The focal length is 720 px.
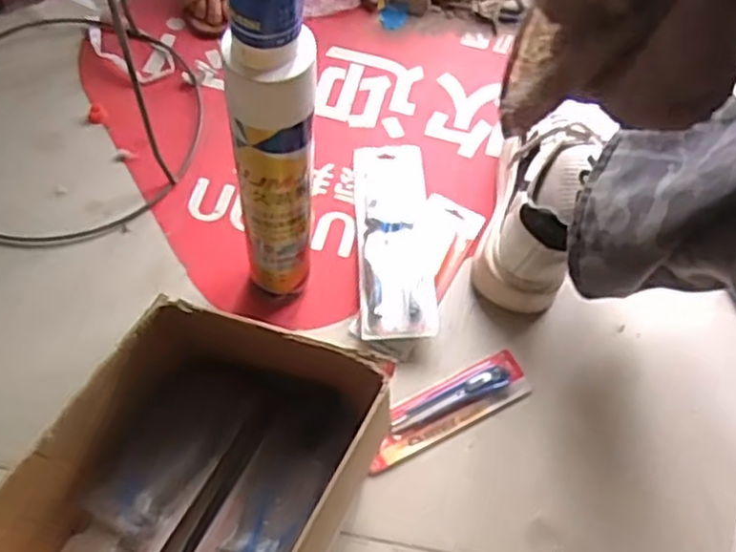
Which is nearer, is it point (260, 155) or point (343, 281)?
point (260, 155)

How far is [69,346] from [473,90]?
0.58 m

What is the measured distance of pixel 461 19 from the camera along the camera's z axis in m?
1.01

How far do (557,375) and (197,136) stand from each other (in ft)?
1.64

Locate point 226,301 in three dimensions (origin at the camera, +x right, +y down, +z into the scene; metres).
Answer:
(-0.150, 0.027, 0.763)

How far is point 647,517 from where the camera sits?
2.268 ft

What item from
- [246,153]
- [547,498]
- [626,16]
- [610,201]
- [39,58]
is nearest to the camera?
[626,16]

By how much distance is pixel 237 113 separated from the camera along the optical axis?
1.675ft

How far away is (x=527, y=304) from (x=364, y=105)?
13.46 inches

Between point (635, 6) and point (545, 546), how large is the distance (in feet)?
1.69

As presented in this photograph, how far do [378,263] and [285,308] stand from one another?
0.362ft

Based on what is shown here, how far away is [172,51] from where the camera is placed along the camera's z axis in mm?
934

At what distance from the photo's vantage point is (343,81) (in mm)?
936

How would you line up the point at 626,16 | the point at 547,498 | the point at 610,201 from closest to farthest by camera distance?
1. the point at 626,16
2. the point at 610,201
3. the point at 547,498

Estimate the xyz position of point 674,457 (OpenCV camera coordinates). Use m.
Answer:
(0.297, 0.176, 0.709)

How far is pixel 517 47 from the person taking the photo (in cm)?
43.3

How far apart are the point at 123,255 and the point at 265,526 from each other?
382mm

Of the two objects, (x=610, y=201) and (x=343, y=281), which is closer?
(x=610, y=201)

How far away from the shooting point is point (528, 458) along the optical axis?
716 mm

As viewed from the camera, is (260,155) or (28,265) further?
(28,265)

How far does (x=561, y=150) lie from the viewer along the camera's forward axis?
0.71 meters

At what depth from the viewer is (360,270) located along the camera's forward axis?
30.69 inches

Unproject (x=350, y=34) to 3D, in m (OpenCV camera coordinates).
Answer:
(-0.023, -0.323, 0.969)
